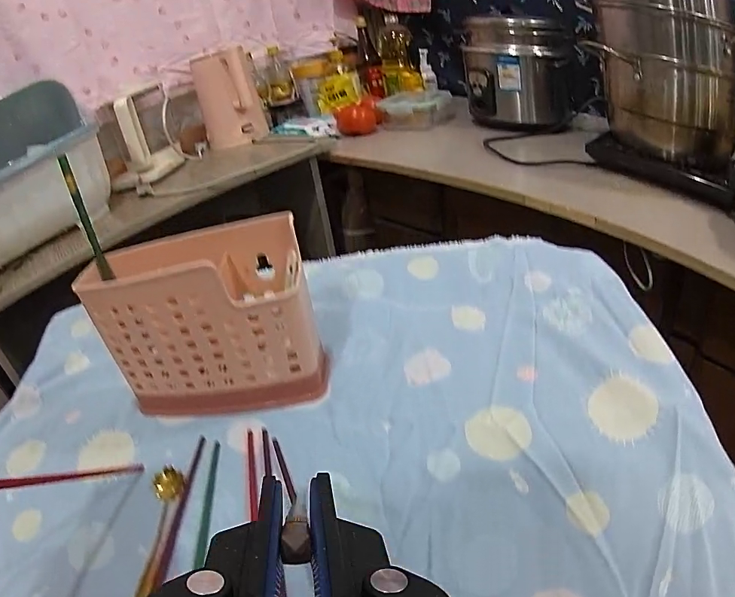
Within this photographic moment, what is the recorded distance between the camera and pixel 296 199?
106.9 cm

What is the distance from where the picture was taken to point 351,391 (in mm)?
393

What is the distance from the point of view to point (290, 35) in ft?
3.985

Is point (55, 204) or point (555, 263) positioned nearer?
point (555, 263)

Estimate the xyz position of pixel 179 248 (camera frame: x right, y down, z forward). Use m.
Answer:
(-0.160, -0.047, 0.380)

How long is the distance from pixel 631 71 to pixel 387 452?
0.692 m

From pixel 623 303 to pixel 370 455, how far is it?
293mm

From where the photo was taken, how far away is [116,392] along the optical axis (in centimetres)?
43.4

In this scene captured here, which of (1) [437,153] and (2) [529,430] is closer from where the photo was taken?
(2) [529,430]

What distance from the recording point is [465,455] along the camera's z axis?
319 mm

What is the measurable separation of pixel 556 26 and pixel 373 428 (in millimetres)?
944

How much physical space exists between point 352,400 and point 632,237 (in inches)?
17.12

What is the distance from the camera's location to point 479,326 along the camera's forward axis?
442mm

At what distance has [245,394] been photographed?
0.385 metres

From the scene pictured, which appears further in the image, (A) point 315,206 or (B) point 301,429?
(A) point 315,206

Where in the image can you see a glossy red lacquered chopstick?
[35,479]

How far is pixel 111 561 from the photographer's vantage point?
0.267 metres

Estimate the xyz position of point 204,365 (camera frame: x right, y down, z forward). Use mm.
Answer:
(-134, 54, 367)
